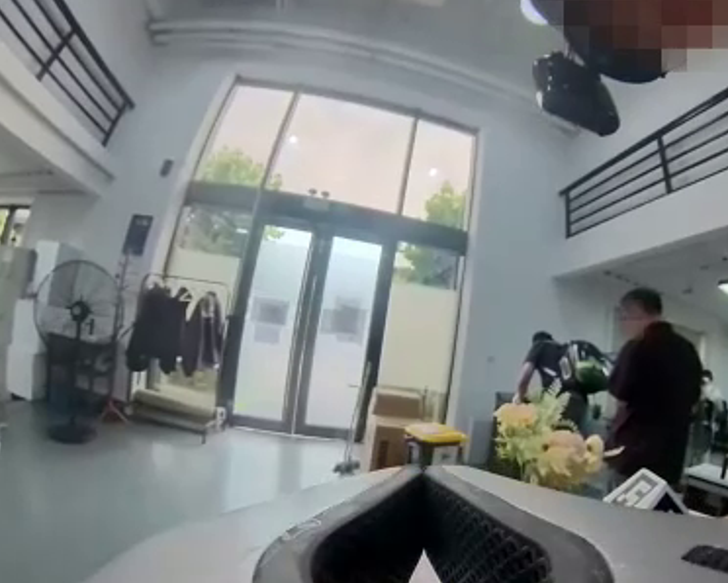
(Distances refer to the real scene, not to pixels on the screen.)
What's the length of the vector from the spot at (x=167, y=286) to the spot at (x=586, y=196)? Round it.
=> 16 feet
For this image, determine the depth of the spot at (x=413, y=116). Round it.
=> 12 feet
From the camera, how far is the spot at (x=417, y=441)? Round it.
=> 6 feet
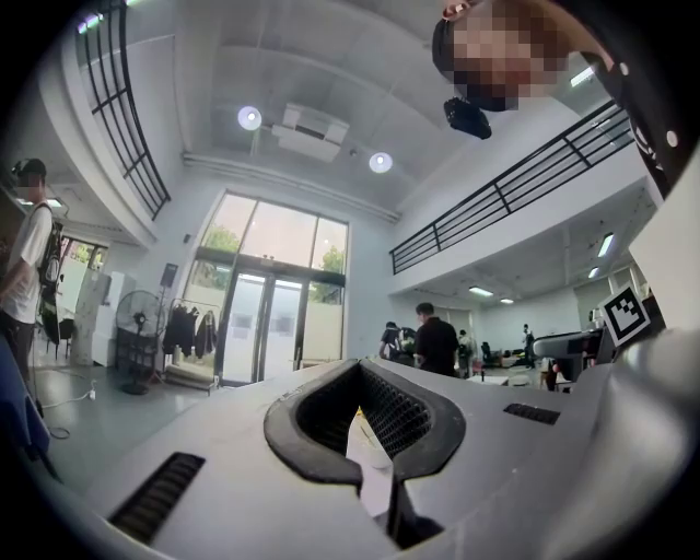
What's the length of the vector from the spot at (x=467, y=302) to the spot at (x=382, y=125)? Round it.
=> 21 feet
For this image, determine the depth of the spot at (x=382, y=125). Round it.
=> 10 feet
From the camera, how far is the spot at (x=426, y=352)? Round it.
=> 5 feet
